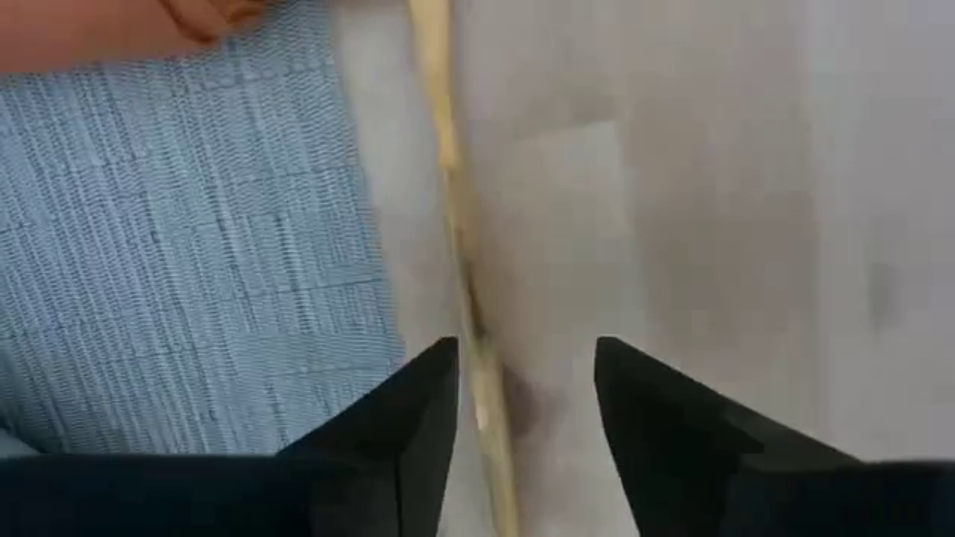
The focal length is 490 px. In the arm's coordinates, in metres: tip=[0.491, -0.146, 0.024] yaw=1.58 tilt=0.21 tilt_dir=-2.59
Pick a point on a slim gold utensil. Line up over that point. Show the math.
Slim gold utensil: pixel (455, 269)
Going straight down, the gripper lands at: (526, 327)
Error right in the image ≈ -0.019 m
Error up in the image ≈ 0.015 m
Image right, in the arm's axes = (cos(yaw), sin(yaw)) = (cos(1.58), sin(1.58)) = (-0.009, 1.000)
Image up, in the arm's axes = (-sin(yaw), cos(yaw)) = (-1.000, -0.009)
Move = error right × image right + error up × image up = -0.019 × (-0.009, 1.000) + 0.015 × (-1.000, -0.009) = (-0.015, -0.019) m
Goal = tip + move = (0.491, -0.146) + (-0.015, -0.019) = (0.476, -0.165) m
Distance to move = √((-0.015)² + (-0.019)²) = 0.024 m
Lined up to begin with (within 0.02 m)? 0.024 ≥ 0.02, so no
